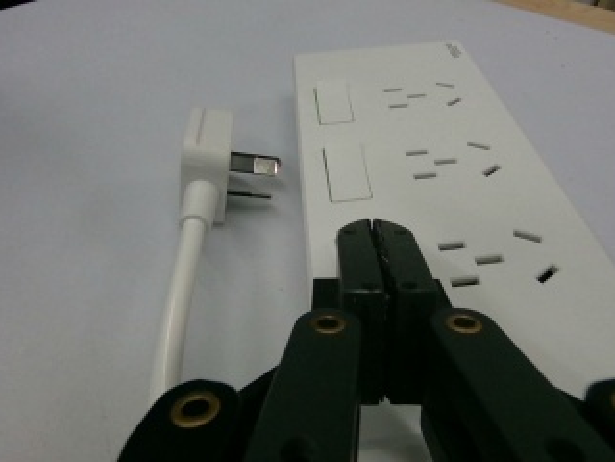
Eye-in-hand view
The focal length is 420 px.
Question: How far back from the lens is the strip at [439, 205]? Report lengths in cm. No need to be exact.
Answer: 13

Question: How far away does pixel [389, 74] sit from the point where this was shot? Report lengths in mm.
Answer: 187

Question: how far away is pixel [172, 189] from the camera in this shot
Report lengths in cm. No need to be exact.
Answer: 18

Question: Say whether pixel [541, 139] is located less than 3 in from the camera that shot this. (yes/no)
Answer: no

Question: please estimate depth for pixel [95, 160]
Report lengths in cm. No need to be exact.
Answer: 20

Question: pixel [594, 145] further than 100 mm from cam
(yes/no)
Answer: yes

